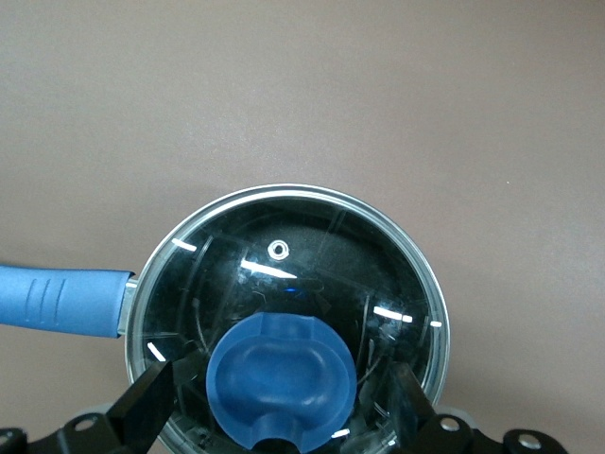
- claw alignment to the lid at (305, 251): right by 10 millimetres, up by 50 millimetres
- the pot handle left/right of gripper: left
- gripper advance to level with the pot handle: 42 millimetres
